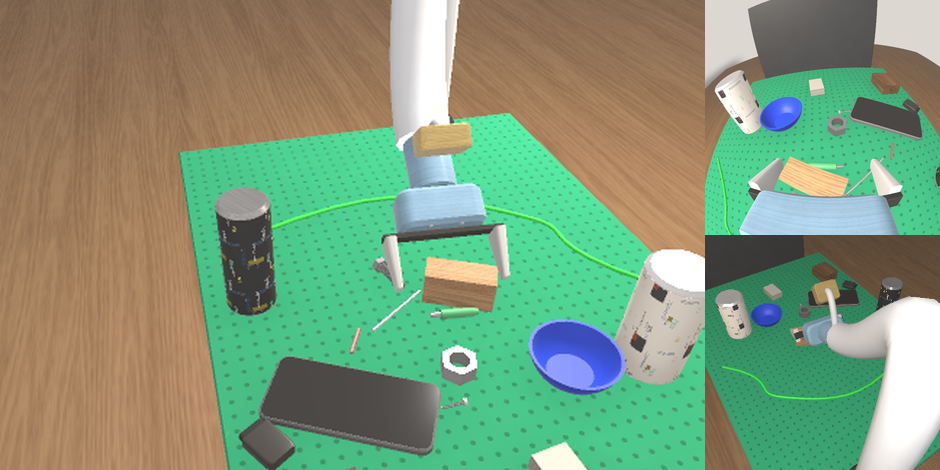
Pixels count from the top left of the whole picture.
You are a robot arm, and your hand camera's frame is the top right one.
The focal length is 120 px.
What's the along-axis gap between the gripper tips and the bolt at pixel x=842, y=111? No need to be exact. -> 122 mm
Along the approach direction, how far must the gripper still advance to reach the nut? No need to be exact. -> 96 mm
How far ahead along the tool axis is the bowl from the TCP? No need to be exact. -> 123 mm
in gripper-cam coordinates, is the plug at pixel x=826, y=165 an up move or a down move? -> down
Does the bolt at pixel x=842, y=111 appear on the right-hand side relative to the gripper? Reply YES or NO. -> YES
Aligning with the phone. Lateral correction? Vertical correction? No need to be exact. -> right by 117 mm / up by 29 mm
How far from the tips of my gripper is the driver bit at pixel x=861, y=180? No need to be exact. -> 61 mm
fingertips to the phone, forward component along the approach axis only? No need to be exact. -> 101 mm
